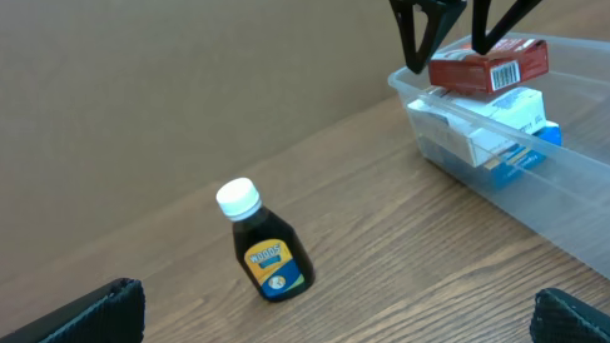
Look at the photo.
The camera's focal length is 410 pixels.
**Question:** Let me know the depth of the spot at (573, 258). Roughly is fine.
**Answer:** 27cm

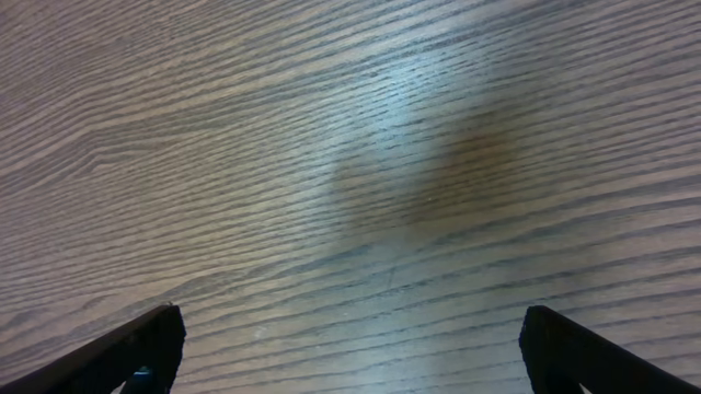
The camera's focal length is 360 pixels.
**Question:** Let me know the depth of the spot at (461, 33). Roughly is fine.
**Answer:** 15cm

